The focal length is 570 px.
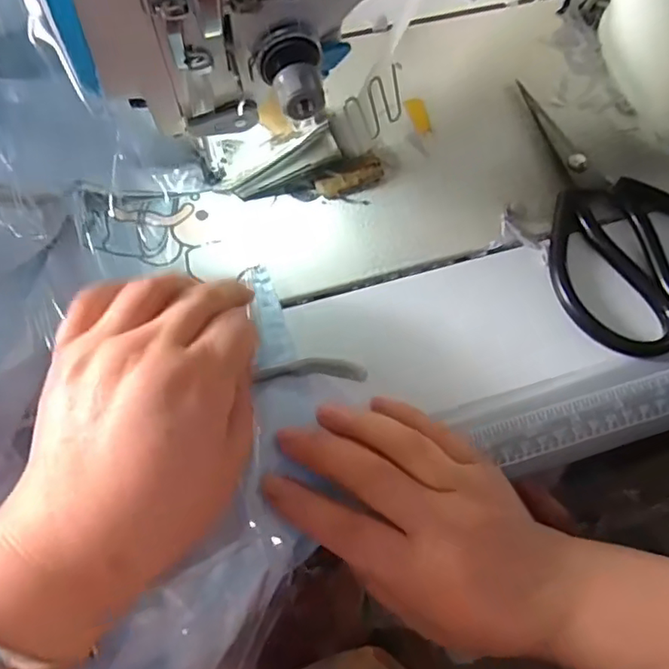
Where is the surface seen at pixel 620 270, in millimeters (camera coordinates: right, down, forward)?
(160, -36, 319)

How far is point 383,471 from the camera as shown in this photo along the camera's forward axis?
251mm

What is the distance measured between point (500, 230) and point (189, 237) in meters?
0.177

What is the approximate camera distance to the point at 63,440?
0.208 m

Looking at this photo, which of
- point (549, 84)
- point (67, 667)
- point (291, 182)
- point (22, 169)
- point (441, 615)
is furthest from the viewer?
point (549, 84)

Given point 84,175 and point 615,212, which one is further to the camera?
point 615,212

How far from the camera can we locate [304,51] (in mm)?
210

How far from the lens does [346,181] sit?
0.330m

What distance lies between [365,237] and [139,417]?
0.567ft

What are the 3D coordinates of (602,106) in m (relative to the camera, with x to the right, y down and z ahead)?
(0.174, -0.148, 0.370)

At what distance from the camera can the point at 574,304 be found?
0.307m

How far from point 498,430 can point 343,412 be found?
8.3cm

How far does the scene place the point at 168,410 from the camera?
20.6 cm

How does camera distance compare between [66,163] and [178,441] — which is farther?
[66,163]

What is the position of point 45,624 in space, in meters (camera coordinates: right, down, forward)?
(-0.091, 0.091, 0.180)

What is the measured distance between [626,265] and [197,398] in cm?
24.6

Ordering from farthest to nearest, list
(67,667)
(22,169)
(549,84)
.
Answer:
(549,84) > (22,169) > (67,667)

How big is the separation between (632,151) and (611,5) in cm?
9.8

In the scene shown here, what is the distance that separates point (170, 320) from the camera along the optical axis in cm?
22.8

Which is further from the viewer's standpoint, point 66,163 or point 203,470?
point 66,163

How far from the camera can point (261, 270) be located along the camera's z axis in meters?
0.311

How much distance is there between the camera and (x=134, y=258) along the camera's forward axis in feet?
0.991

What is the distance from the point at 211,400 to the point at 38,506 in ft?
0.222
